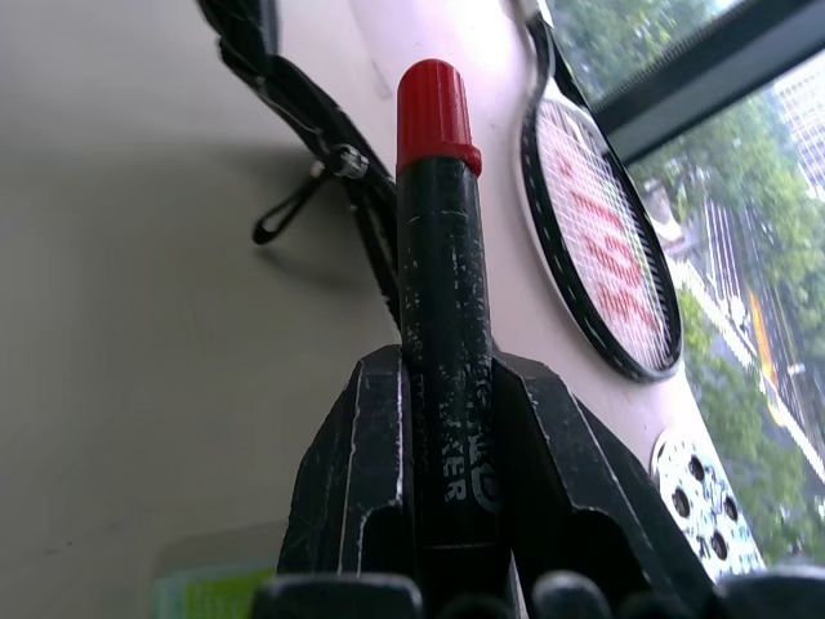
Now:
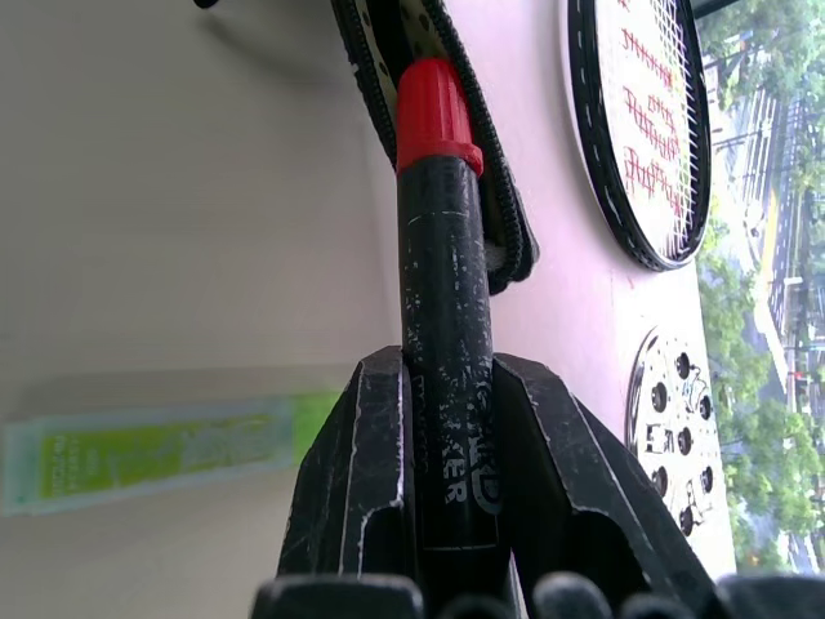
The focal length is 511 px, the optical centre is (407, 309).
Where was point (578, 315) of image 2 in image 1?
hidden
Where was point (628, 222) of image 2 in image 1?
[612, 345]
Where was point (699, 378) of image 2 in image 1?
[715, 479]
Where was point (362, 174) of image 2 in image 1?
hidden
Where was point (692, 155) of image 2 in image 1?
[655, 278]
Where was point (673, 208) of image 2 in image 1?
[649, 326]
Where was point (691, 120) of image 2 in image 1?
[646, 251]
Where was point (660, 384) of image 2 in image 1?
[679, 490]
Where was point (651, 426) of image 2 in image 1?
hidden
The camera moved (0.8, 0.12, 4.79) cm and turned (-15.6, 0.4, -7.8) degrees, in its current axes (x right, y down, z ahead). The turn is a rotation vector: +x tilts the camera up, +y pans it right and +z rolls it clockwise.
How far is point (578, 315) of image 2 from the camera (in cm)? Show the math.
In image 1: hidden, so can't triangulate
Depth by eye: about 32.2 cm
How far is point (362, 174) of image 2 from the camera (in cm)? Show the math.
In image 1: hidden, so can't triangulate
Depth by eye: about 21.4 cm
